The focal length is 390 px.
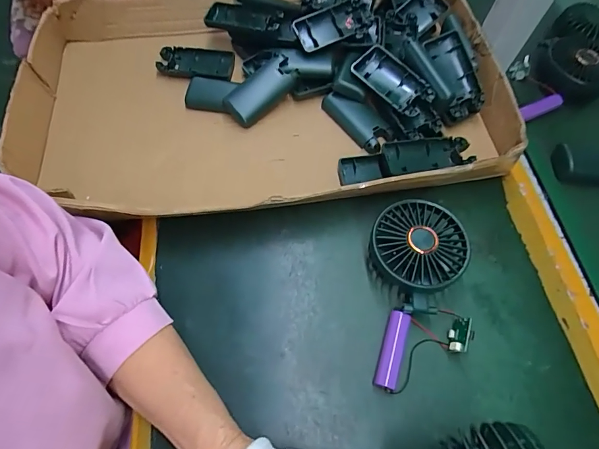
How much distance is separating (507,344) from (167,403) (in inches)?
11.67

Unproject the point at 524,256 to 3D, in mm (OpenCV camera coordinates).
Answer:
(227, 32, 399)

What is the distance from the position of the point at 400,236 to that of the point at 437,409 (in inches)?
5.88

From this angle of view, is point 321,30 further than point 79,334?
Yes

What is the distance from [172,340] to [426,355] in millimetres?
221

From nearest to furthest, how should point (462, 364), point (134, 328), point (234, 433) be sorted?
point (234, 433) → point (134, 328) → point (462, 364)

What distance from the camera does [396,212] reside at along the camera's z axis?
373mm

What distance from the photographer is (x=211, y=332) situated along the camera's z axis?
0.360 meters

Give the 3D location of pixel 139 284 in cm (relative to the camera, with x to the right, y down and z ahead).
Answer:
(-13.3, 4.9, 32.2)

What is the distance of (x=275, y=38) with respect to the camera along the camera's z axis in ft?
1.569

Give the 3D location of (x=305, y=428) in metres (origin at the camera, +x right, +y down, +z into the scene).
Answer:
(0.005, 0.168, 0.325)

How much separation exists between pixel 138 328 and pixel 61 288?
0.207 ft

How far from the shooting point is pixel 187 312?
368mm

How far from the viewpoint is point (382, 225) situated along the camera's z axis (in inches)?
14.39

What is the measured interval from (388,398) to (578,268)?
0.776 ft

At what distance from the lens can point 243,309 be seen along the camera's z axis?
0.371 metres

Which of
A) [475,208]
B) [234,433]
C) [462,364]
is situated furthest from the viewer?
[475,208]

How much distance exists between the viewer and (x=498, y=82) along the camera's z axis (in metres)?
0.436

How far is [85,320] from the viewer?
11.03 inches

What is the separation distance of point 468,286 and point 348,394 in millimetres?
153

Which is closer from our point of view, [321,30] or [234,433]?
[234,433]

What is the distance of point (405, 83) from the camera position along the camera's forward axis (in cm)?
44.1

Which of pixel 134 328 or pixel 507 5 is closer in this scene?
pixel 134 328
